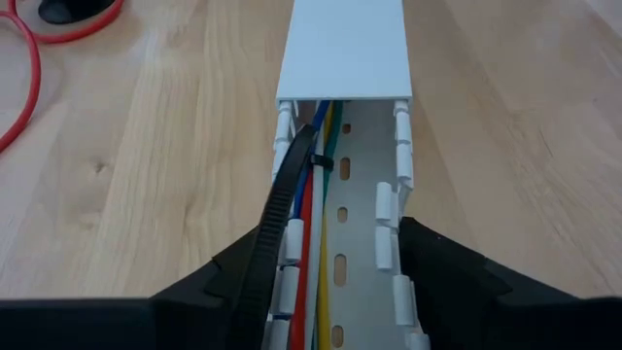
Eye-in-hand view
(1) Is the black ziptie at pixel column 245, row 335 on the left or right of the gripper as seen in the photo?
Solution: The lateral correction needed for the black ziptie at pixel column 245, row 335 is to the left.
